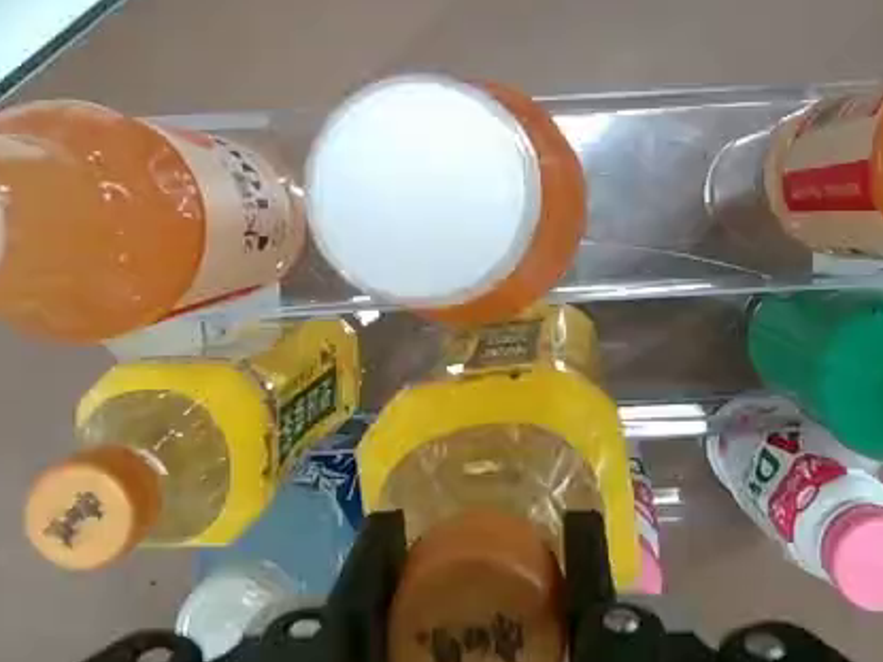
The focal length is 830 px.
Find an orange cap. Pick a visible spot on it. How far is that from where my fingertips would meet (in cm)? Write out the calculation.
Where the fingertips would meet: at (489, 545), depth ~ 15.6 cm
Orange cap: at (94, 503), depth ~ 21.4 cm
Ahead = object depth - fingertip depth = 21.4 - 15.6 = 5.8 cm
Right of the fingertips ~ -10.7 cm
Down from the fingertips ~ 1.0 cm
Total distance = sqrt(ahead**2 + right**2 + down**2) = sqrt(5.8**2 + (-10.7)**2 + 1.0**2) = 12.2 cm
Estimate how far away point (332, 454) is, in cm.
41.3
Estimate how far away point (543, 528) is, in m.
0.148
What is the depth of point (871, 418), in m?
0.299
